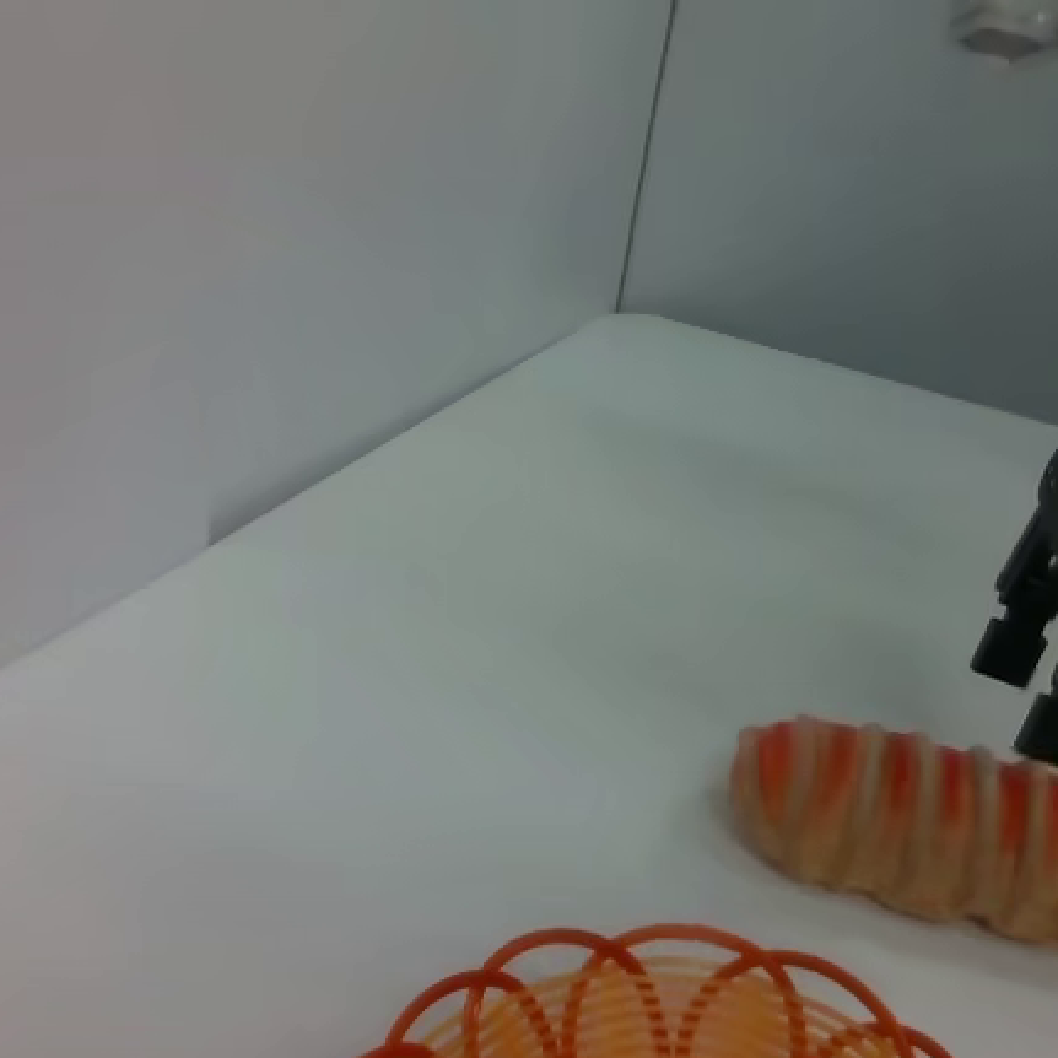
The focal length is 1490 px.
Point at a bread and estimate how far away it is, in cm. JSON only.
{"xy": [970, 833], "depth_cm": 42.9}
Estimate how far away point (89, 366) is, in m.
0.482
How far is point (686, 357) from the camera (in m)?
0.822
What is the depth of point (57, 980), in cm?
38.5
